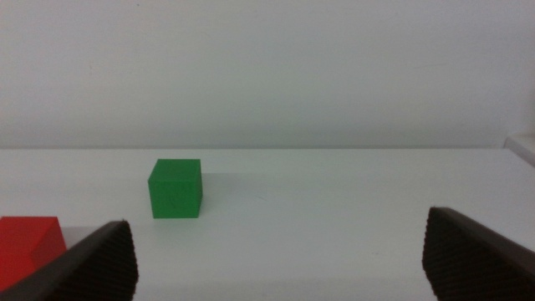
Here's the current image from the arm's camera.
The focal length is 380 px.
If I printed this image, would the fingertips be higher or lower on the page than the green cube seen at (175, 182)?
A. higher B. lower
B

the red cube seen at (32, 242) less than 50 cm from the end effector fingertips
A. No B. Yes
B

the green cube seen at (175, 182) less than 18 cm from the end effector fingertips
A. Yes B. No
B

